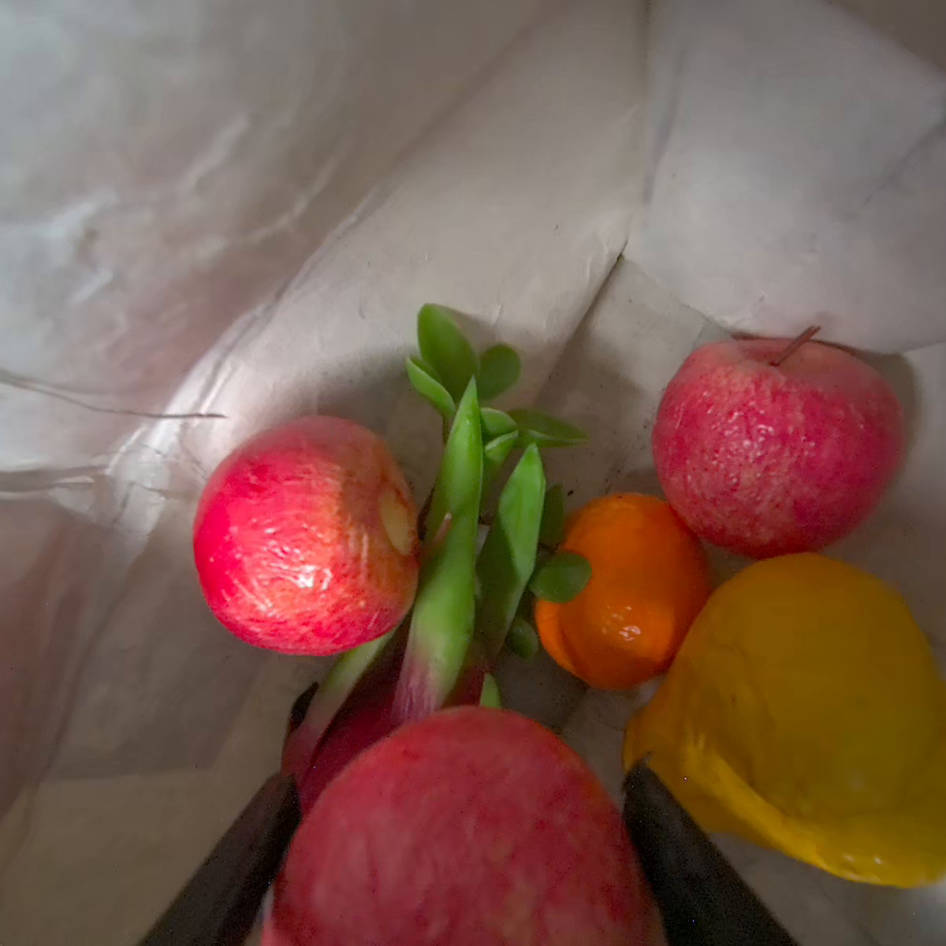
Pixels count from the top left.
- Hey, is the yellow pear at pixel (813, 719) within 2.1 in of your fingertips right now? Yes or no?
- no
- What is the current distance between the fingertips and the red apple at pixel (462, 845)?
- roughly 28 mm
